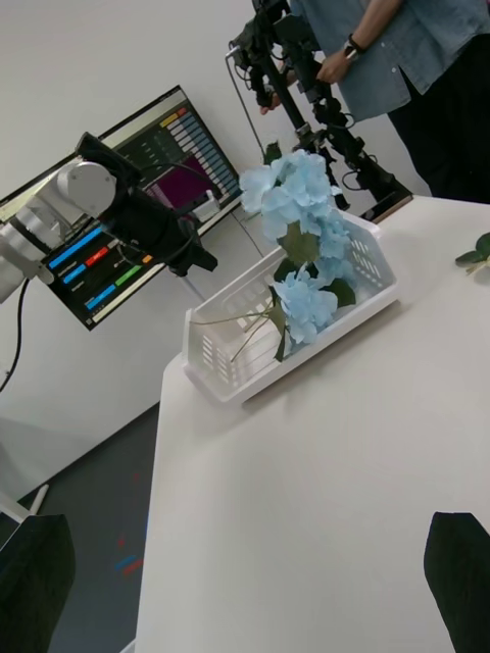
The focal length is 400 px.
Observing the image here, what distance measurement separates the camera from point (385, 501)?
384 mm

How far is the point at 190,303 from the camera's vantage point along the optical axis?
2465 millimetres

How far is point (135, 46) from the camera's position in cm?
190.1

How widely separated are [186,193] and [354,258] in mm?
1501

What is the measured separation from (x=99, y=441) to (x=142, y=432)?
41.4 cm

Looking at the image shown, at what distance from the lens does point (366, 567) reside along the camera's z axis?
0.348 meters

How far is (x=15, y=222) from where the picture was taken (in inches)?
22.15

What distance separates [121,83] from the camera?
1.955 meters

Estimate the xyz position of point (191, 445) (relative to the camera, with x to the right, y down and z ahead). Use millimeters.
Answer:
(-82, 199, 678)

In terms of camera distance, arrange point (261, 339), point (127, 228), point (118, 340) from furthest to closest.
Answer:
point (118, 340) → point (261, 339) → point (127, 228)

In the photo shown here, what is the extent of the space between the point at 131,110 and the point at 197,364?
6.021 ft

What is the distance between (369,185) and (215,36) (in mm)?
1450

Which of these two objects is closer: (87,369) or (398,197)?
(398,197)

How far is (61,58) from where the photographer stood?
187.7cm

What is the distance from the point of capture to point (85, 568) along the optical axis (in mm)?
1918

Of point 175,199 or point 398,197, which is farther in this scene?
point 175,199

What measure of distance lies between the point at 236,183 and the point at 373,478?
199.6 cm

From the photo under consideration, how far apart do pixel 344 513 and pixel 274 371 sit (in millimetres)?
256

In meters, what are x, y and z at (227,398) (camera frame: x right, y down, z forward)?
(-0.020, 0.112, 0.639)

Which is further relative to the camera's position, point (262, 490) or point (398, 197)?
point (398, 197)

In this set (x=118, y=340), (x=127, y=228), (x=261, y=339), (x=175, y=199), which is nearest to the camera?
(x=127, y=228)

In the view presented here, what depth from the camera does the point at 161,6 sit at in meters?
1.853

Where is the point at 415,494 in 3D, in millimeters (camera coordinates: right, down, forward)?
(164, 155, 371)
